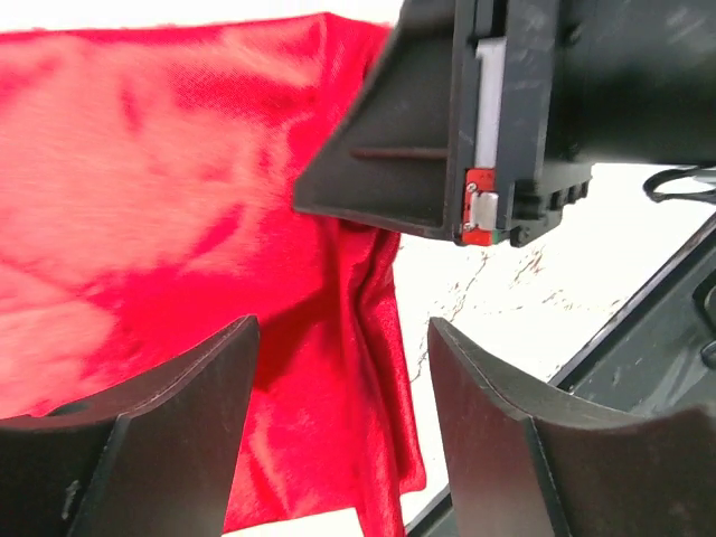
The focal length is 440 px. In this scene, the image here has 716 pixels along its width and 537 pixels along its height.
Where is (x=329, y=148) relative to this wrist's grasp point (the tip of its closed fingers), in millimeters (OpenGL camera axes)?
(-5, 65, -11)

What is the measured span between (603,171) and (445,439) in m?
0.18

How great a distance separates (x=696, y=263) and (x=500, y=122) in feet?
0.76

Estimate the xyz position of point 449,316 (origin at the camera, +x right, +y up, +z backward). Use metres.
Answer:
(0.044, -0.021, -0.220)

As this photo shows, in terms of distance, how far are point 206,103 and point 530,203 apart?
0.435 feet

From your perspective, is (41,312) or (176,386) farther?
(41,312)

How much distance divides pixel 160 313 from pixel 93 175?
6.0 cm

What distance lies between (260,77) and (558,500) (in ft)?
0.57

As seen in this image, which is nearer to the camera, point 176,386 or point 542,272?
point 176,386

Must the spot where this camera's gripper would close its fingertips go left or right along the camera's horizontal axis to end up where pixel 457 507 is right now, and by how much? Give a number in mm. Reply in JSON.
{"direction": "right", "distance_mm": 30}

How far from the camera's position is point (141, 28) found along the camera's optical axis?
0.533ft

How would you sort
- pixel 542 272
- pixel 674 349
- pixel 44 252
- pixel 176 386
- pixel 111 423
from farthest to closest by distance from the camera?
pixel 674 349 → pixel 542 272 → pixel 44 252 → pixel 176 386 → pixel 111 423

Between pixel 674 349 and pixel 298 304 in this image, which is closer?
pixel 298 304

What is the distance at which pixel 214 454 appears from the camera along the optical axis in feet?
0.34

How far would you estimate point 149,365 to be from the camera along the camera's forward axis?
18.5 cm

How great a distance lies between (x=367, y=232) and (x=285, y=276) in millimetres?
41

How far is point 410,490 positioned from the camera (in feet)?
0.73

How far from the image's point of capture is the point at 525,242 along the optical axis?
0.394 feet

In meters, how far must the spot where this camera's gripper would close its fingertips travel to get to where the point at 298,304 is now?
0.05

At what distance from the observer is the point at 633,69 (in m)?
0.09

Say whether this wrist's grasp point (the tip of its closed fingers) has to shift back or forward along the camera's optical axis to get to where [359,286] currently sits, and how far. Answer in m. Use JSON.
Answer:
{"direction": "forward", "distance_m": 0.052}

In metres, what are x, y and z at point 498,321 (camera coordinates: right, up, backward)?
(0.072, -0.025, -0.229)

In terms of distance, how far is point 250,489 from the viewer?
205 mm

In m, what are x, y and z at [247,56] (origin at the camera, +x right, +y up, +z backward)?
(-0.045, 0.087, -0.173)

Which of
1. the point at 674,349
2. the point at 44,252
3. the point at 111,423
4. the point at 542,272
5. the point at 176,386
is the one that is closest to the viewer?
the point at 111,423

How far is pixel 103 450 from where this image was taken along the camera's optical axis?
0.199 feet

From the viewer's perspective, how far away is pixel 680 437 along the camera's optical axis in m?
0.04
